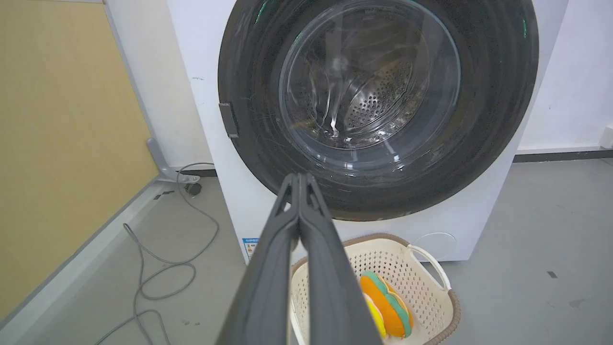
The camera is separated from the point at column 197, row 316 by 58.6 centimeters.
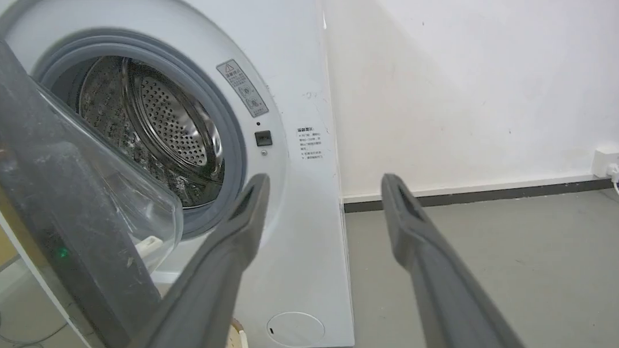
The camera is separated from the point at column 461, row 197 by 96.5 centimeters.
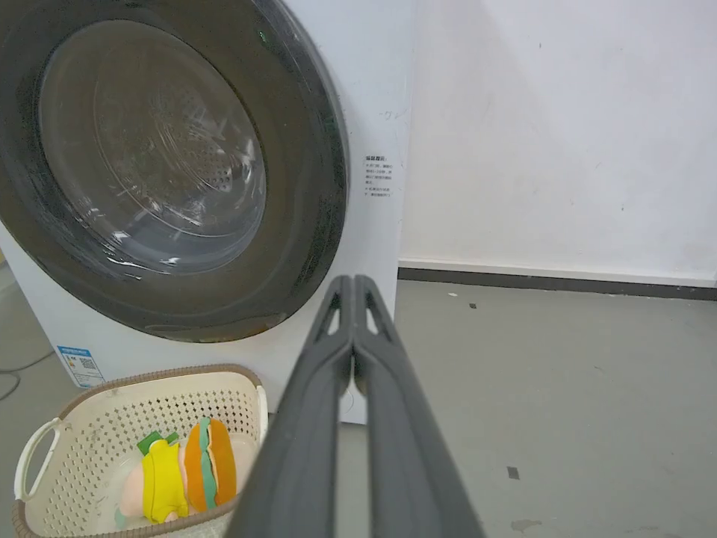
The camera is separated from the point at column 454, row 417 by 68.9 centimeters.
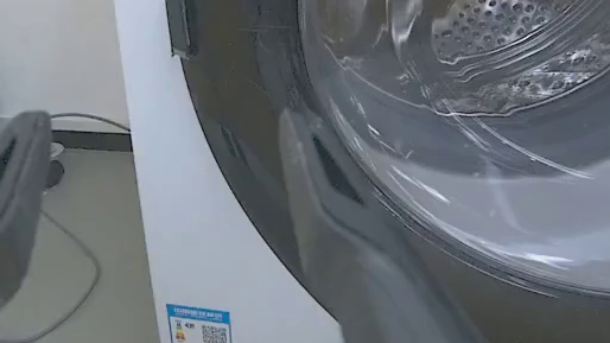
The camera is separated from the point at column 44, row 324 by 78.4 centimeters.
